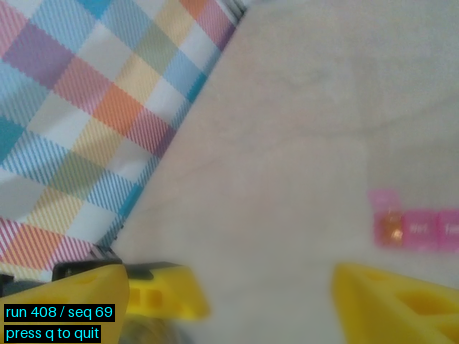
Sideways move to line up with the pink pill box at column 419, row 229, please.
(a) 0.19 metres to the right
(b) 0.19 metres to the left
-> (a) 0.19 metres to the right
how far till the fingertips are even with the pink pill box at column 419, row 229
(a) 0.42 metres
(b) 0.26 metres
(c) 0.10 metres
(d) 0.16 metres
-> (d) 0.16 metres
